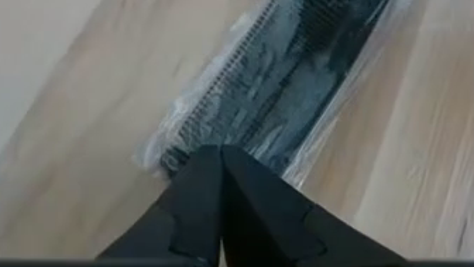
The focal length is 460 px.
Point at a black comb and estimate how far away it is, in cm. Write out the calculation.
Location: (271, 91)
Edge pixels: (260, 15), (347, 73)
Apparent size = √((347 − 260)² + (73 − 15)²) = 105 px
Physical size ≈ 2.4 cm
Depth = focal length × physical size ÷ apparent size = 460 × 2.4 ÷ 105 = 10.5 cm
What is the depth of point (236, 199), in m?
0.082
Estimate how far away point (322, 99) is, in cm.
10.3
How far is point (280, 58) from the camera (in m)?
0.101
